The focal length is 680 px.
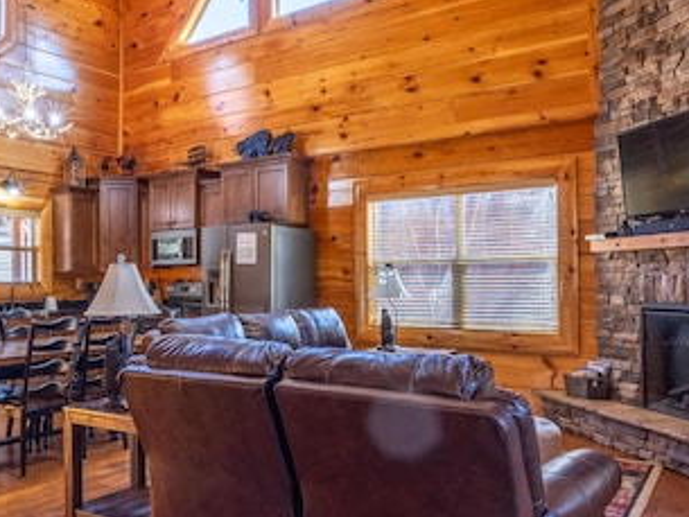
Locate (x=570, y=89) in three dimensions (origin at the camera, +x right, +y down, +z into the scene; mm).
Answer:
(1777, -1354, 5760)

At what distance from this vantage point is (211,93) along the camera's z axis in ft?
25.3

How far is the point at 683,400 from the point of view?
16.2 ft

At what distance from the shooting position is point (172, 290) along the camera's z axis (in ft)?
24.4

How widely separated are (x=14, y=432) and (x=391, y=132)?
14.1ft

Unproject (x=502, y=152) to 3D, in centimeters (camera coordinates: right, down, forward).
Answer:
(134, -91, 613)

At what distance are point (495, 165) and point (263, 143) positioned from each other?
238 cm

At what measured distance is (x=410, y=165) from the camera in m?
6.57

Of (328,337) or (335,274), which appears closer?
(328,337)

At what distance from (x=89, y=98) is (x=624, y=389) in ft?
21.5

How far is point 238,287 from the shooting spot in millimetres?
6665

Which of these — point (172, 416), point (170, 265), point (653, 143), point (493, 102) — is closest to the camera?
point (172, 416)

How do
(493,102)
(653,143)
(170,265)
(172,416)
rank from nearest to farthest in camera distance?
(172,416)
(653,143)
(493,102)
(170,265)

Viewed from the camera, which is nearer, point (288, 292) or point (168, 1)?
point (288, 292)

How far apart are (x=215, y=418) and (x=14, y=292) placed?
583 centimetres

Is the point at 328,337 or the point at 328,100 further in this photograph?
the point at 328,100

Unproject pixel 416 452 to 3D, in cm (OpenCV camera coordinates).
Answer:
(20, 56, 197)

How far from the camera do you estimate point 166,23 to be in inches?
318

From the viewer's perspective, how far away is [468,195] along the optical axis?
249 inches

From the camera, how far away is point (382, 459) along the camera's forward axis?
2.04 m

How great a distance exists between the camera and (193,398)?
2.39m

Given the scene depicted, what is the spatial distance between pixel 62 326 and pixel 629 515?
3.46 metres

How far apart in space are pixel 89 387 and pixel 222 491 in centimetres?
252
